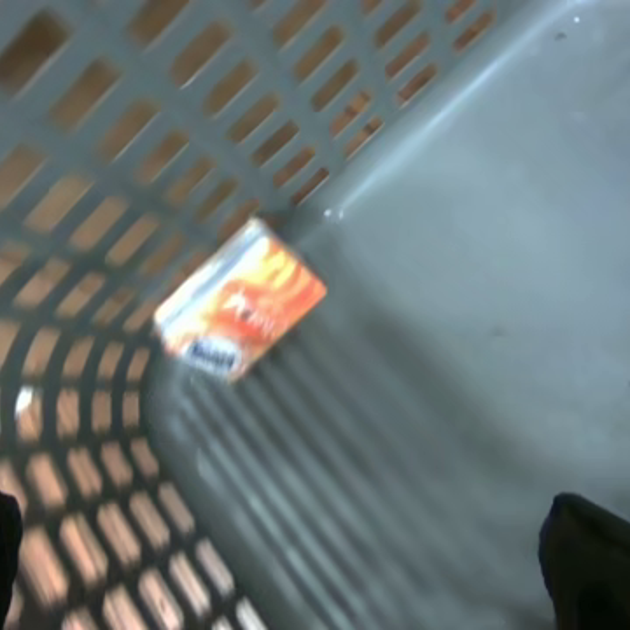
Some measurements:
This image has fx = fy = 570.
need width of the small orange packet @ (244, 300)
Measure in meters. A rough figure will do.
roughly 0.08 meters
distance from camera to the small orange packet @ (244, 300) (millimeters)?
roughly 277 millimeters
